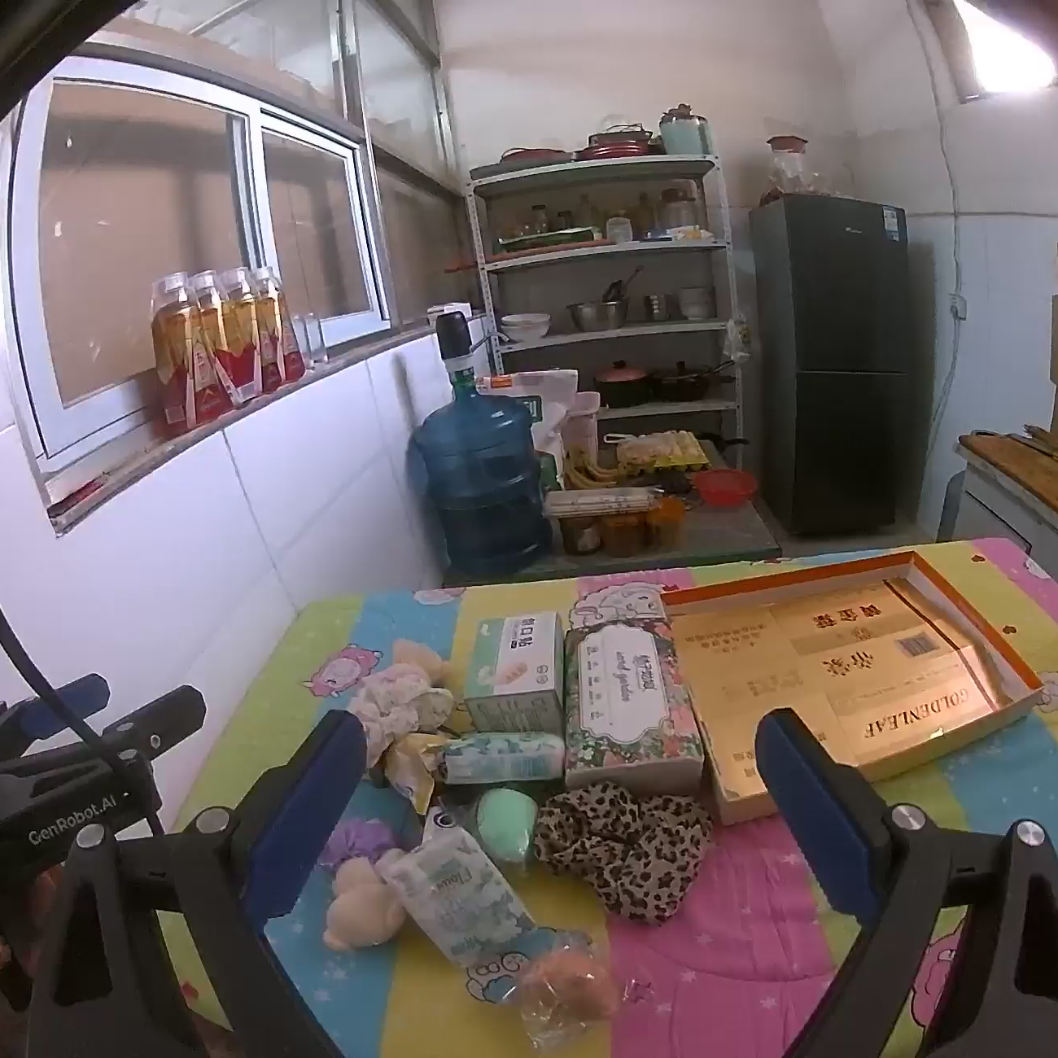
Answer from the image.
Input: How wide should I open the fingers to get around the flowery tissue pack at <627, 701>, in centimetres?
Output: 8.5 centimeters
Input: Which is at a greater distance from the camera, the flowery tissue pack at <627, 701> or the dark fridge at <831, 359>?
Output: the dark fridge
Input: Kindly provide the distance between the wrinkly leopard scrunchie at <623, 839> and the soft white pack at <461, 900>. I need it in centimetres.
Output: 10.4 centimeters
